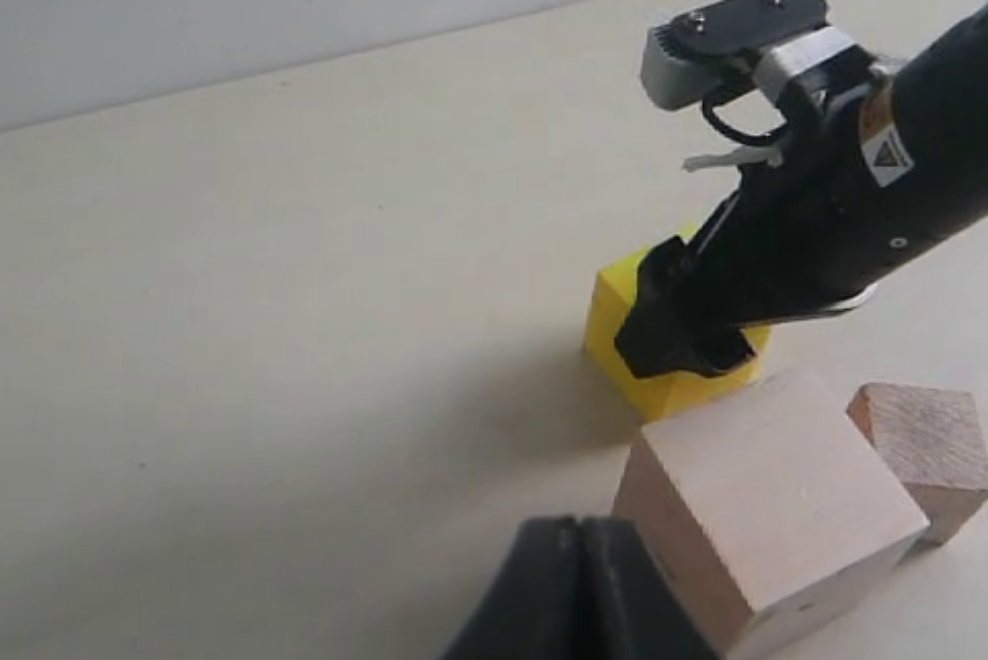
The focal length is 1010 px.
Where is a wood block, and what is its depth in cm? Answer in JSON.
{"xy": [771, 515], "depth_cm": 36.5}
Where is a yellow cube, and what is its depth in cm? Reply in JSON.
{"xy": [660, 399], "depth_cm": 45.9}
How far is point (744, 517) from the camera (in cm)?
36.3
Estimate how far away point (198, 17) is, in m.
0.552
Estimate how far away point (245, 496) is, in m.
0.433
